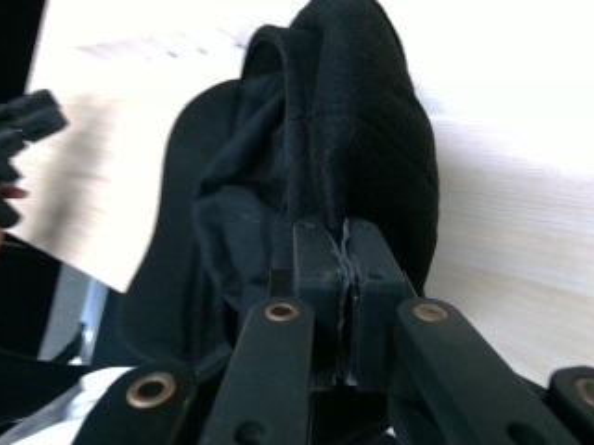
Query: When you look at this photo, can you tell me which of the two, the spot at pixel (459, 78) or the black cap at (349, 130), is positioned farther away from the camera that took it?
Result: The spot at pixel (459, 78)
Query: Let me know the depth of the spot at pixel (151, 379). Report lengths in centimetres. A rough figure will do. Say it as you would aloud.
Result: Six centimetres
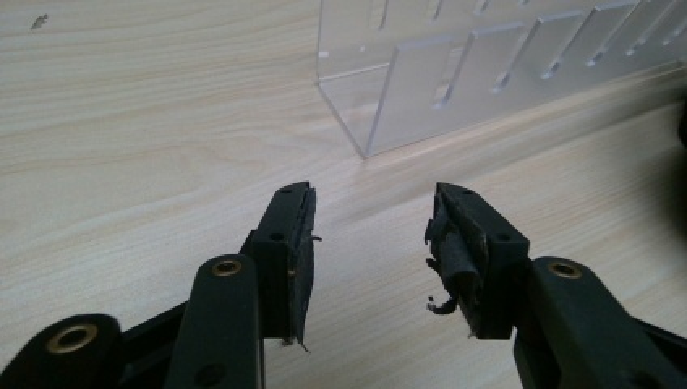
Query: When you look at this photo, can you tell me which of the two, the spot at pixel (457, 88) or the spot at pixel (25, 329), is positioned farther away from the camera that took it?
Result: The spot at pixel (457, 88)
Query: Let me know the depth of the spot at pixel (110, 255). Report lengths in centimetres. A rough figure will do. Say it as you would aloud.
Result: Fifteen centimetres
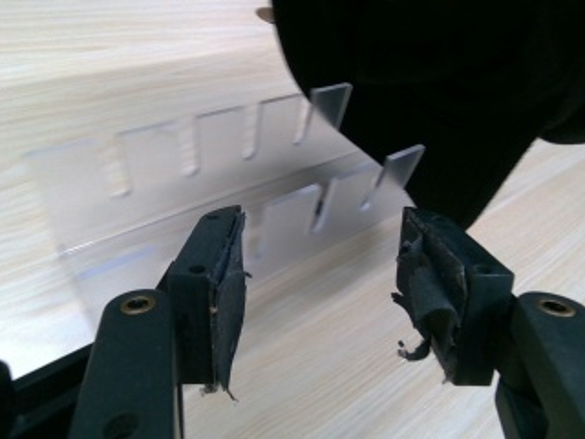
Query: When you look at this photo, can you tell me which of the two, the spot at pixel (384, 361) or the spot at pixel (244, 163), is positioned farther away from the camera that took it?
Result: The spot at pixel (244, 163)
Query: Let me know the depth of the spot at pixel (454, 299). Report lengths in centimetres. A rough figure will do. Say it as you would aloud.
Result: Eight centimetres
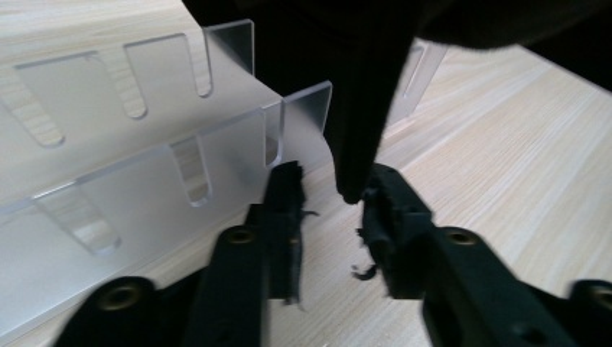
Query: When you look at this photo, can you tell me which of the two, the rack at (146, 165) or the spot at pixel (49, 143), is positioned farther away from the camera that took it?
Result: The spot at pixel (49, 143)
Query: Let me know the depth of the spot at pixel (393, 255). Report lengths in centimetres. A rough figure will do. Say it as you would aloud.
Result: Eight centimetres
